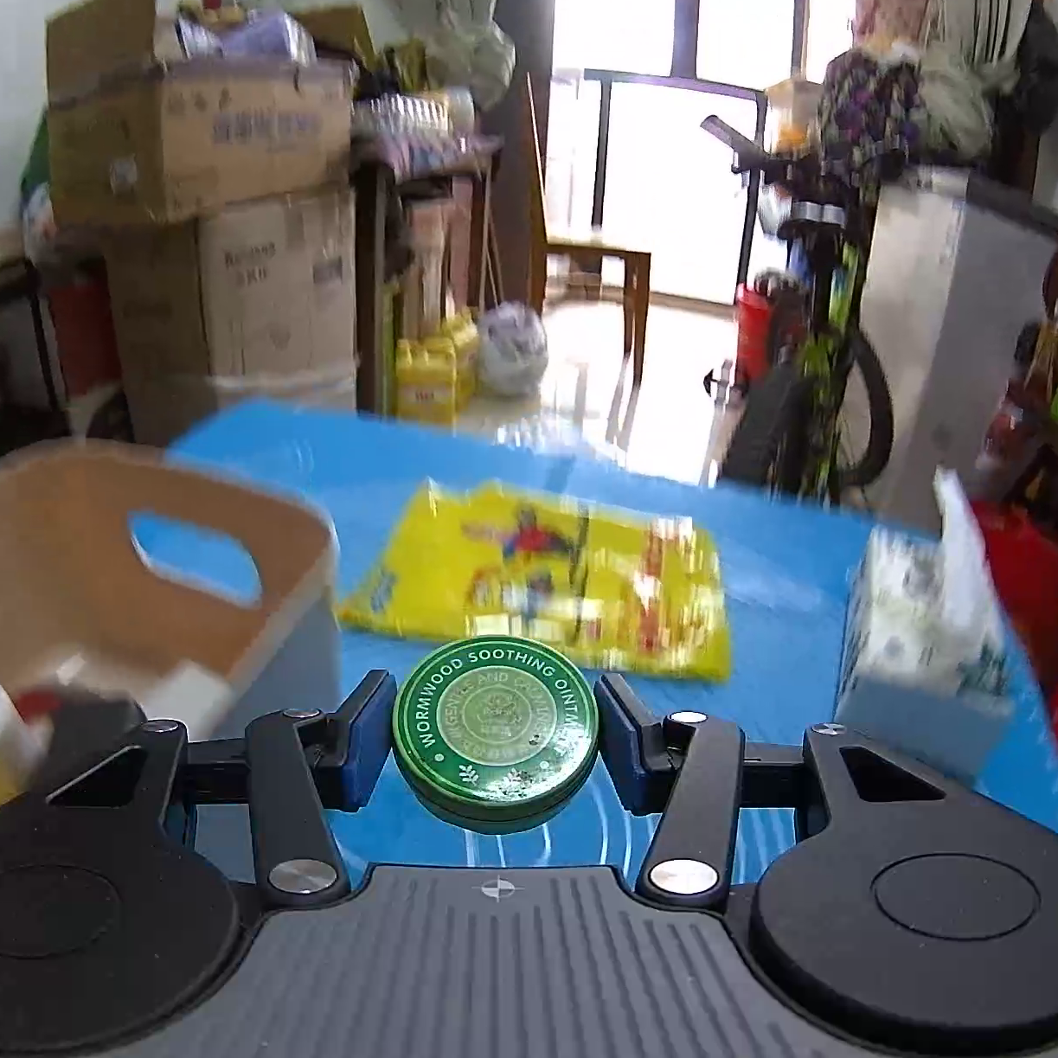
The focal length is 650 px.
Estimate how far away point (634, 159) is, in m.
2.62
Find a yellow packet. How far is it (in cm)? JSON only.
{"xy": [623, 591], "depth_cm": 37.6}
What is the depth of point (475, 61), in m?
1.41
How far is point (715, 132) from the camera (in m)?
1.05
